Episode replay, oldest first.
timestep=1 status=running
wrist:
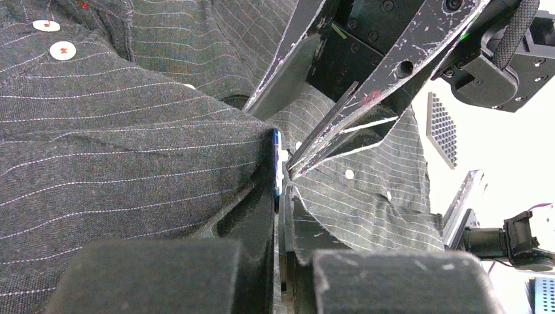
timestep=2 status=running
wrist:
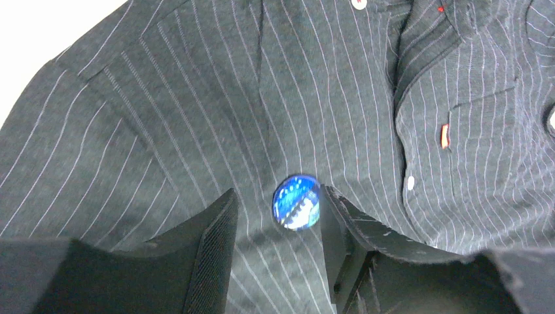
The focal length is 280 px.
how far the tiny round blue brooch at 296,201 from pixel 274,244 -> 3.8 cm
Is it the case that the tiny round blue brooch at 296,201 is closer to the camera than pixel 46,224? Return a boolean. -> false
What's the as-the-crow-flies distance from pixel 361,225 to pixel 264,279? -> 16.3 cm
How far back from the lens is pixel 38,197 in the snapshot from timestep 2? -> 15.7 cm
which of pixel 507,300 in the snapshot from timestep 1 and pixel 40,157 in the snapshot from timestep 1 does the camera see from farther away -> pixel 507,300 in the snapshot from timestep 1
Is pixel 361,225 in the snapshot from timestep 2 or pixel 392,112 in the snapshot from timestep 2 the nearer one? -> pixel 361,225 in the snapshot from timestep 2
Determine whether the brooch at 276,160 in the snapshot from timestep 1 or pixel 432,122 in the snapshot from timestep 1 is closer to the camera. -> the brooch at 276,160 in the snapshot from timestep 1
